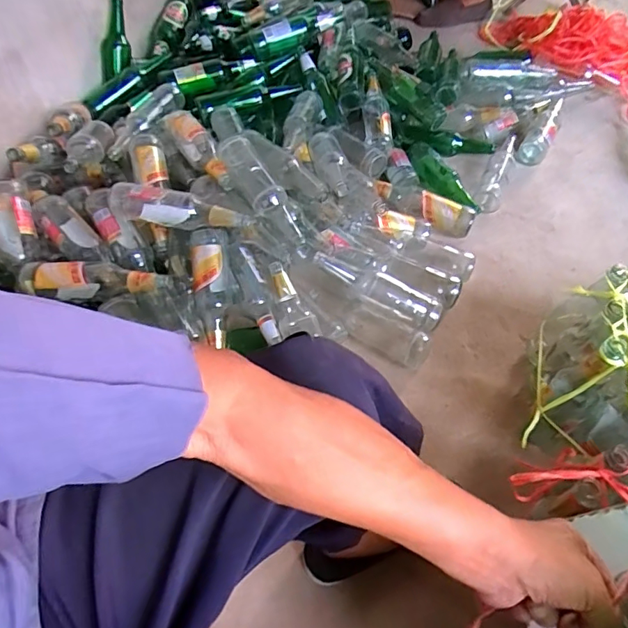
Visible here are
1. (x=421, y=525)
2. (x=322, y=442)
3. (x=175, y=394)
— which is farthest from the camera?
(x=421, y=525)

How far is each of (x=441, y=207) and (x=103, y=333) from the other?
867 millimetres

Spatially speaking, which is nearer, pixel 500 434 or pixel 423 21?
pixel 500 434

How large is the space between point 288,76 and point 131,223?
1.870 ft

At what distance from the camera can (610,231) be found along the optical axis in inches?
39.99

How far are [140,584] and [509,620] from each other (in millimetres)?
476

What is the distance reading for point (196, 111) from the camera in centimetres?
113.8

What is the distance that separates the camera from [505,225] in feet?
3.381

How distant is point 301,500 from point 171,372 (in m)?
0.121

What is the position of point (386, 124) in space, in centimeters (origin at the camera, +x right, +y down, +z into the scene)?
(17.1, -44.9, 110.4)

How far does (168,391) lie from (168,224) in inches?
28.45

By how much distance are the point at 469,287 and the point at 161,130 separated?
0.763 m

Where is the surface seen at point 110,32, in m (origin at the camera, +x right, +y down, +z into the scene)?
(-0.516, -0.718, 1.220)

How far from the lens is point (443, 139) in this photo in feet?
3.756

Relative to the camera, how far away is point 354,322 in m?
0.917

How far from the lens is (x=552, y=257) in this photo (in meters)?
0.986

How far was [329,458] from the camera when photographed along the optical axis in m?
0.301

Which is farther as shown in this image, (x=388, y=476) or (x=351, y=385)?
(x=351, y=385)

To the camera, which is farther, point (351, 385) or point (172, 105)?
point (172, 105)

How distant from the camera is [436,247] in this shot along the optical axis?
1.014 meters

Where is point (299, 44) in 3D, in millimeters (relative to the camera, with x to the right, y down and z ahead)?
(-37, -685, 1186)

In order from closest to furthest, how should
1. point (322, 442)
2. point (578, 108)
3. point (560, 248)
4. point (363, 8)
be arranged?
point (322, 442)
point (560, 248)
point (578, 108)
point (363, 8)

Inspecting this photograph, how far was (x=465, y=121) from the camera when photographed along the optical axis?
3.736 ft
